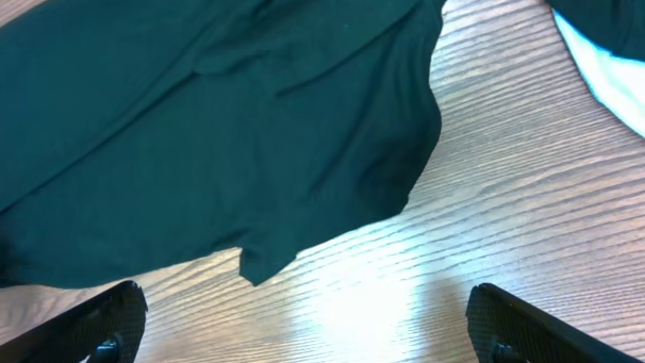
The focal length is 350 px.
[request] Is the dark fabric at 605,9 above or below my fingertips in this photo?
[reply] In the photo, the dark fabric at 605,9 is above the fingertips.
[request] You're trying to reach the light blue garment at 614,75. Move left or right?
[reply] To line up with the light blue garment at 614,75, the gripper must shift right.
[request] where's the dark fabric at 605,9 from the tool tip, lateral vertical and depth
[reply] The arm brings its fingertips to the dark fabric at 605,9 by translating the gripper 8.3 inches to the right, 3.0 inches up and 7.8 inches forward.
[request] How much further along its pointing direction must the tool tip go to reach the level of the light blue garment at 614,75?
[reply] The forward distance from the fingertips along the gripper's axis to the light blue garment at 614,75 is 7.5 inches.
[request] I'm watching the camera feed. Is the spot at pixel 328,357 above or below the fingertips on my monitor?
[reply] In the image, the spot at pixel 328,357 is below the fingertips.
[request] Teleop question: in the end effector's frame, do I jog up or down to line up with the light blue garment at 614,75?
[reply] In the tool frame, pointing straight at the light blue garment at 614,75 requires the gripper to move up.
